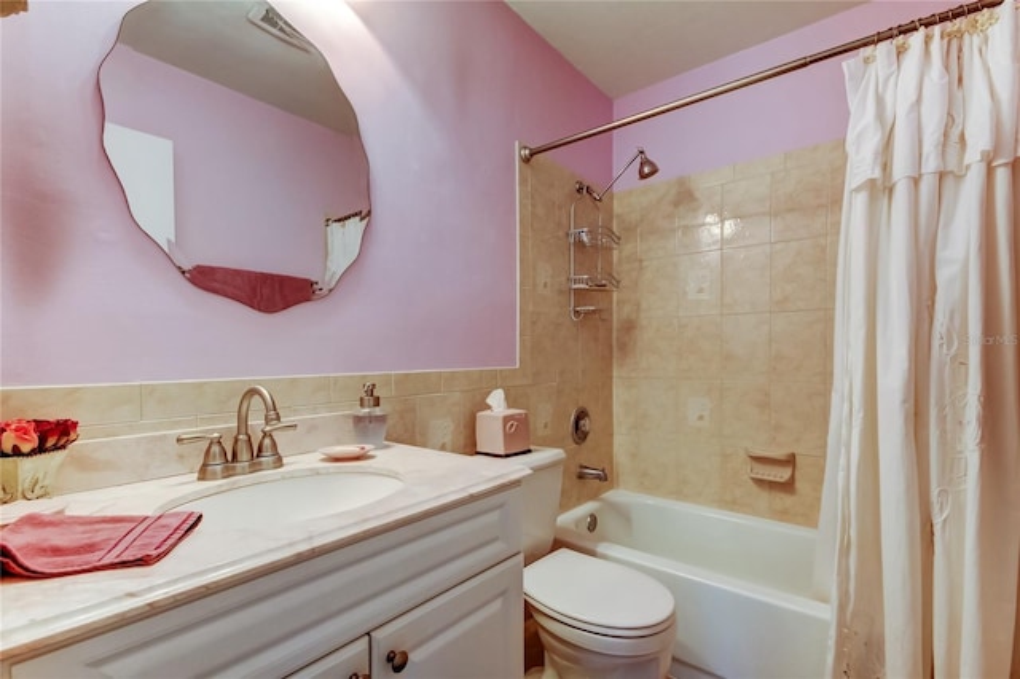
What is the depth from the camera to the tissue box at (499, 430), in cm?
150.1
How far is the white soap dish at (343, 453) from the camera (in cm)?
103.4
